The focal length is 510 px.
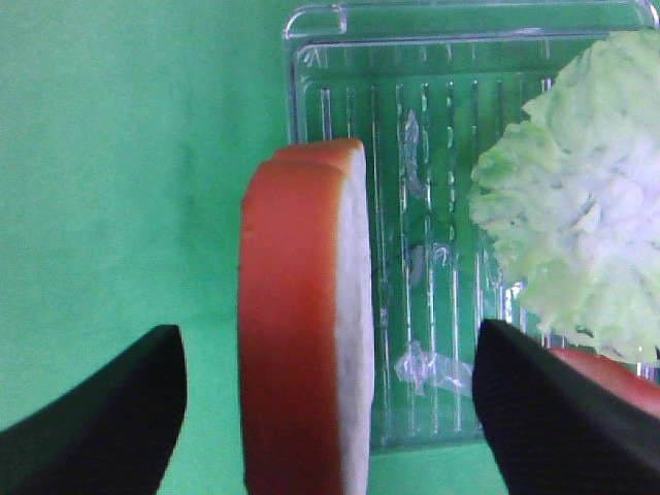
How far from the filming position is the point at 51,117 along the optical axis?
0.21 metres

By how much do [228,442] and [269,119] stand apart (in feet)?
0.48

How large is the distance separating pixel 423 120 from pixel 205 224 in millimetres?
105

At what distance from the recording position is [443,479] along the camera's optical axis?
0.25 meters

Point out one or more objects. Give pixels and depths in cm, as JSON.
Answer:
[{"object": "bread slice", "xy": [304, 309], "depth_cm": 9.1}, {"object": "lettuce", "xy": [578, 196], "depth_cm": 18.9}, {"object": "bacon strip", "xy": [608, 376], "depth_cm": 21.1}]

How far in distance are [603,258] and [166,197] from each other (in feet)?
0.57

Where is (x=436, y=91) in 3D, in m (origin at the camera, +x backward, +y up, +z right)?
(-0.222, 0.058, 0.047)

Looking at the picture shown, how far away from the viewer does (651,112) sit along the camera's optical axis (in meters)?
0.18

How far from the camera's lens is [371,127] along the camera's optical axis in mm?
221

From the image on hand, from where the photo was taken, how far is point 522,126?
194mm

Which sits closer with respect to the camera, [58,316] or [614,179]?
[614,179]

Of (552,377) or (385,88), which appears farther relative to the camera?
(385,88)

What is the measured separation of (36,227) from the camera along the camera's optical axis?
0.696ft

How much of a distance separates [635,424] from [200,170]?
18.0 centimetres

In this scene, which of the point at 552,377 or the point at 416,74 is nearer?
the point at 552,377

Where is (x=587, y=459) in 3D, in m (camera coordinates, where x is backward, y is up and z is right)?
(-0.075, -0.034, 0.038)

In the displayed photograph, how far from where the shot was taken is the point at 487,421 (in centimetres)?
11.4

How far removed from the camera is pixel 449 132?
0.23m
